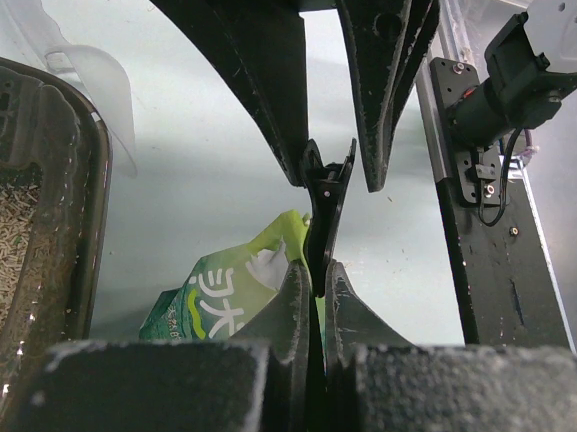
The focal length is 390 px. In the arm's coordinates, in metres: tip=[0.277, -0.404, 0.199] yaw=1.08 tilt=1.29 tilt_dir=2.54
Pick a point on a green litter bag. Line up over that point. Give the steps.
Green litter bag: pixel (230, 285)
Going straight down, the gripper lands at: (318, 264)
Error right in the picture ~ -0.028 m
Error up in the picture ~ -0.003 m
Picture right, in the arm's axes = (cos(yaw), sin(yaw)) = (cos(1.08), sin(1.08)) = (0.471, 0.882)
Picture up, in the arm's axes = (-sin(yaw), cos(yaw)) = (-0.882, 0.471)
Move = error right * picture right + error up * picture up = -0.028 * (0.471, 0.882) + (-0.003) * (-0.882, 0.471) = (-0.011, -0.026) m
Goal = tip + move = (0.277, -0.404) + (-0.011, -0.026) = (0.266, -0.430) m
Length of the move = sqrt((-0.011)**2 + (-0.026)**2) = 0.028 m
Lined up before moving (within 0.02 m)? 0.028 >= 0.02, so no
